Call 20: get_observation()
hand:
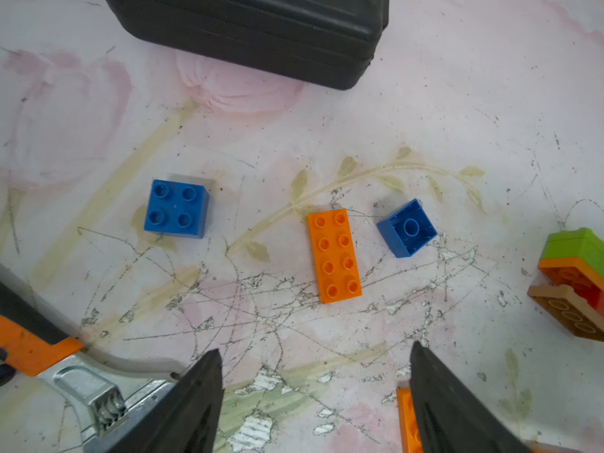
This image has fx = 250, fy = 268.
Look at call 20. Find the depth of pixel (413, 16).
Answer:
254mm
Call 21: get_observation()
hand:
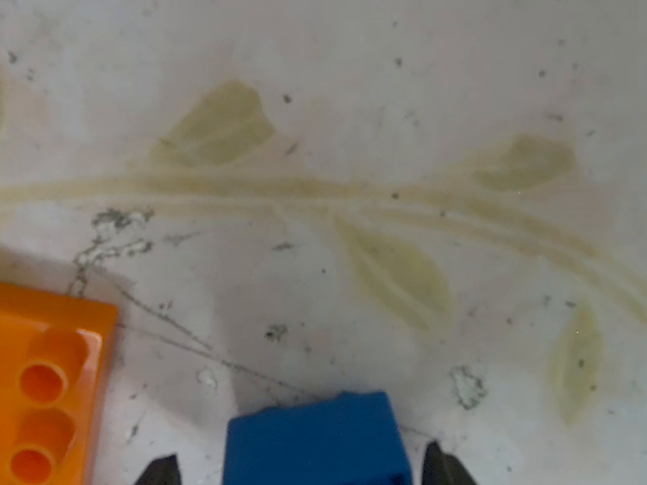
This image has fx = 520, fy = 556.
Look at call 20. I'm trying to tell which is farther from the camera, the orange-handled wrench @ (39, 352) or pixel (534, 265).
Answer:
pixel (534, 265)
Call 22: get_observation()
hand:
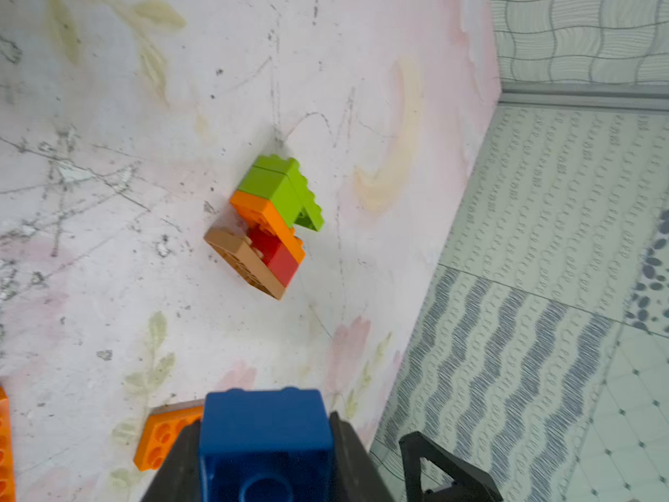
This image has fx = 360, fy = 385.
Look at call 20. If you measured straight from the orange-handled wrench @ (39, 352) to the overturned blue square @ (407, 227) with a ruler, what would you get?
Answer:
243mm
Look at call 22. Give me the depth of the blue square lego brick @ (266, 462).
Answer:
80mm
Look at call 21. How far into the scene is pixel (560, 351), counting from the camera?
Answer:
113mm
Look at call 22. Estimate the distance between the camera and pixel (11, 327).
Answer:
140mm
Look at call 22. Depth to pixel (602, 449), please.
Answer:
628mm
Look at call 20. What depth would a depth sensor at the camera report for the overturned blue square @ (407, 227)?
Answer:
200mm
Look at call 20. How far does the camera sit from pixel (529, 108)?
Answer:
262mm
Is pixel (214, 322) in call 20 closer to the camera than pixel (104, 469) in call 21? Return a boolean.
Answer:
false
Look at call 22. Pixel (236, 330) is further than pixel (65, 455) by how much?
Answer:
96mm
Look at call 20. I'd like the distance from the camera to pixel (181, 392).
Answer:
76mm
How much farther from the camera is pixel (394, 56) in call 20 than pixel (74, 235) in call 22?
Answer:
89mm
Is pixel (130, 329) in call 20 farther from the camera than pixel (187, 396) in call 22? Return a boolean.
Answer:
false
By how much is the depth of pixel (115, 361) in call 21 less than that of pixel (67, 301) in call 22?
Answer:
54mm
